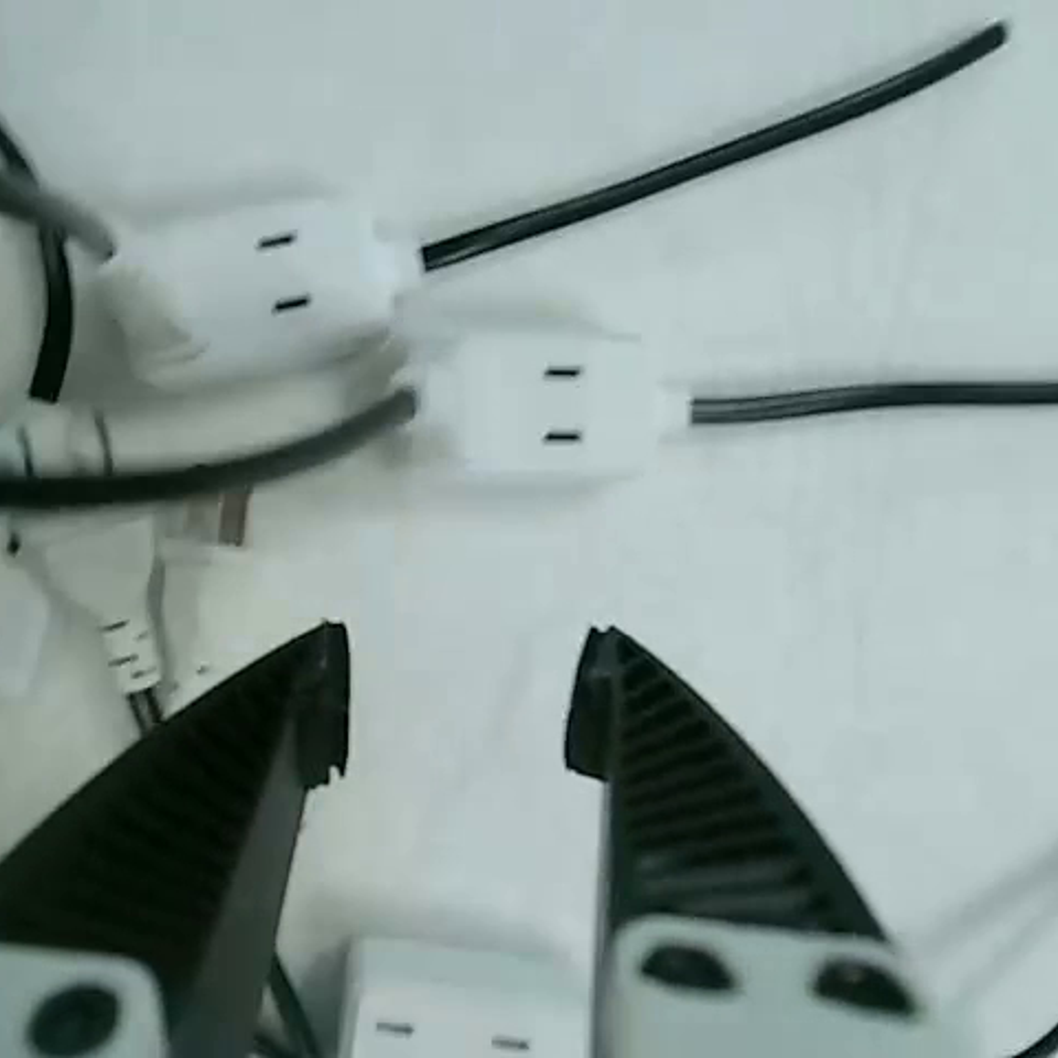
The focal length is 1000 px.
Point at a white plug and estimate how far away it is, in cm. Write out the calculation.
Position in the image: (258, 292)
Opposite edges: (116, 315), (420, 264)
Size in the image = √((420 − 116)² + (315 − 264)²) = 308 px
Physical size ≈ 5.9 cm
Distance = focal length × physical size ÷ size in the image = 1000 × 5.9 ÷ 308 = 19.2 cm
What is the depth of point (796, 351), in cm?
20.1
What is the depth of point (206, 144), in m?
0.20
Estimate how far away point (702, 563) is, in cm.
20.2
